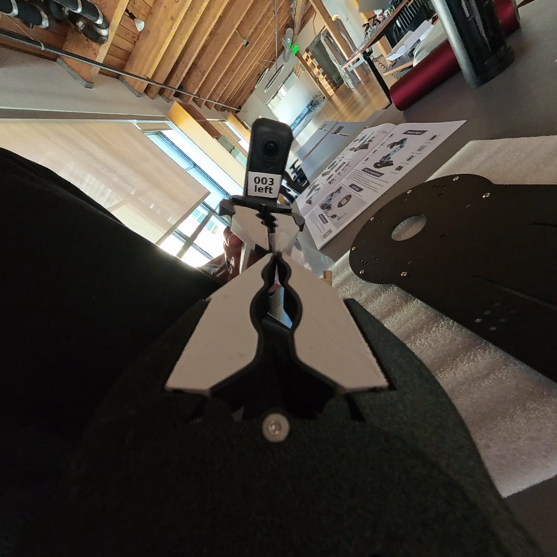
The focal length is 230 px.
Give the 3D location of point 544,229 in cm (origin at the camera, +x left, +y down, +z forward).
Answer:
(-19.2, -3.6, 16.9)

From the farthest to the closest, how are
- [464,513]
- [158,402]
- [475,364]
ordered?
[475,364] > [158,402] > [464,513]

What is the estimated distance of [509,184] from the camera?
0.21 meters

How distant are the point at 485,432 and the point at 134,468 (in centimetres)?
18.0

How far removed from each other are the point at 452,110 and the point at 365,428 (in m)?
0.54

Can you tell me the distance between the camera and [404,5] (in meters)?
2.66

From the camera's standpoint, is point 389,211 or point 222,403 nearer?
point 222,403

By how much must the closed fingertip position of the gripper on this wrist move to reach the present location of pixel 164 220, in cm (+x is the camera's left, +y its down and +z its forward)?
(119.4, -59.5, 228.7)

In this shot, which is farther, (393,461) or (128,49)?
(128,49)

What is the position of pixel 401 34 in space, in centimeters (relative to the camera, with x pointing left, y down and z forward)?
(-152.9, -304.2, 291.5)

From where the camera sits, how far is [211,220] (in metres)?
3.76

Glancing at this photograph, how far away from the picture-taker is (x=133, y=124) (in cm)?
321.5

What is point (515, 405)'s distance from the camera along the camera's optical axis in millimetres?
132

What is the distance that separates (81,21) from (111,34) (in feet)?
1.03

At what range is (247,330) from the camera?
8.1cm

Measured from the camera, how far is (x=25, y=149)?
172.9 cm

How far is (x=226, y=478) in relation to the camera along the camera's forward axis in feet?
0.14

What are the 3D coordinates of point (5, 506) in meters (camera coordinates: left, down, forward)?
(0.142, 0.118, 0.121)

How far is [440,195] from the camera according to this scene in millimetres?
268

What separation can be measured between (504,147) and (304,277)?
12.15 inches

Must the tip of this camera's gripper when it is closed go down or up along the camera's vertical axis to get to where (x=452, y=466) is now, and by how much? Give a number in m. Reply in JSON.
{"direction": "down", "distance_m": 0.054}

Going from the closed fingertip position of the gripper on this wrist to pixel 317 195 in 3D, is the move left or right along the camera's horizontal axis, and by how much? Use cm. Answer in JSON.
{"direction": "right", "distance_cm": 10.4}

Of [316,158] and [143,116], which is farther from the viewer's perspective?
[143,116]

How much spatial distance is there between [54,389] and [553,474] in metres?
0.29

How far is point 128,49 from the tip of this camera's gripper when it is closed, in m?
5.04

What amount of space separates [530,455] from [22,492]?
27.1cm

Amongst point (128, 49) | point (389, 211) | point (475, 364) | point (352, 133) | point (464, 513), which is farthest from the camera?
point (128, 49)
